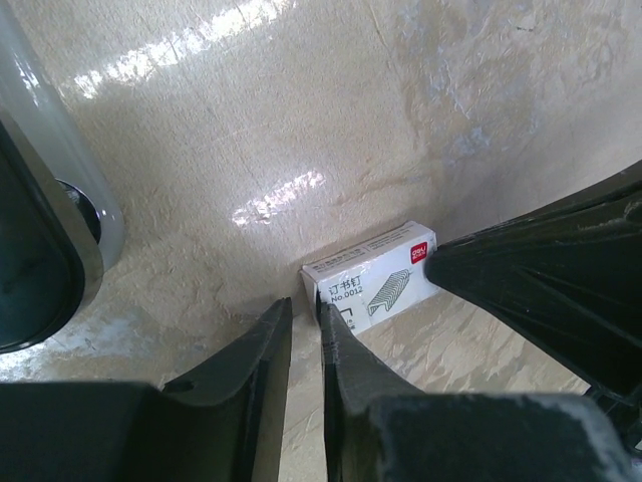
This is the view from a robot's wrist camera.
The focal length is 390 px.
Pixel (168, 153) and pixel (411, 195) differ in depth, and the closer of them is pixel (168, 153).
Measured point to point, pixel (46, 176) and pixel (148, 215) are 55 mm apart.
The estimated distance from pixel (294, 325) to pixel (598, 109) is 199 mm.
Seen from the camera, of pixel (46, 176) and pixel (598, 109) the further one is pixel (598, 109).
The segment joining pixel (411, 195) and pixel (43, 377) has a length of 151 mm.
Checking pixel (148, 215) against pixel (294, 325), the one with less depth is pixel (148, 215).
